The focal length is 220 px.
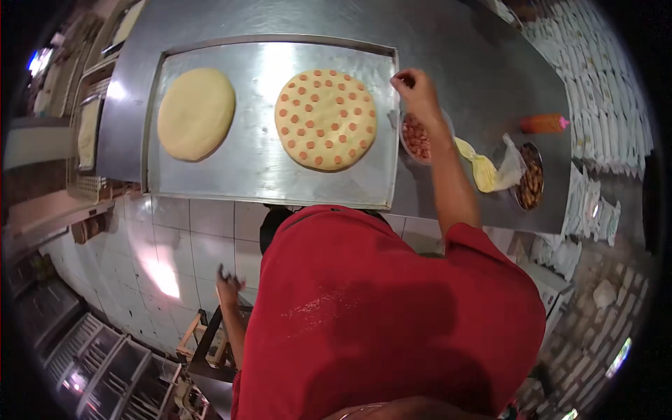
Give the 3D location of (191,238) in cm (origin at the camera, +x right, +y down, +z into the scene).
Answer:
(-104.2, 25.2, 135.8)

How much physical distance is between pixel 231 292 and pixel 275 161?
1.321 feet

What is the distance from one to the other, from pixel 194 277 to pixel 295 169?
5.042 feet

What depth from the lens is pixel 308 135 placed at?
465 mm

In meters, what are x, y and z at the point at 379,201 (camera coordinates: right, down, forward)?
(0.127, -0.008, 0.544)

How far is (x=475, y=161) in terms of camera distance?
1.782 ft

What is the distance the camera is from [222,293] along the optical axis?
53.7 centimetres

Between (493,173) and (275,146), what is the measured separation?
2.149ft

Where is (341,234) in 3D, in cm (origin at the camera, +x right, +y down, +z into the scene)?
(1.7, 4.5, 33.1)

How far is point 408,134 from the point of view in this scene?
50.9cm

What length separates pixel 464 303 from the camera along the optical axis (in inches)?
6.12

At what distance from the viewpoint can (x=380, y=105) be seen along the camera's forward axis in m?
0.507

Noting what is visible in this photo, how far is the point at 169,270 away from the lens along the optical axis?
4.564 ft

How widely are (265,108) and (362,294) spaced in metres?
0.475

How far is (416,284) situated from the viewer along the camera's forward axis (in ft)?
0.628

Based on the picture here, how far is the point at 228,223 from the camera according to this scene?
1.367m
